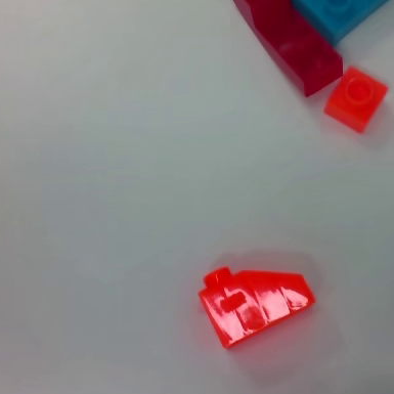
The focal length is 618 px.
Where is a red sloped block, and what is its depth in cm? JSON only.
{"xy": [254, 305], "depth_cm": 19.4}
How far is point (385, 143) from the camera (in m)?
0.214
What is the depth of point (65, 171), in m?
0.213
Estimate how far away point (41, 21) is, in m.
0.226
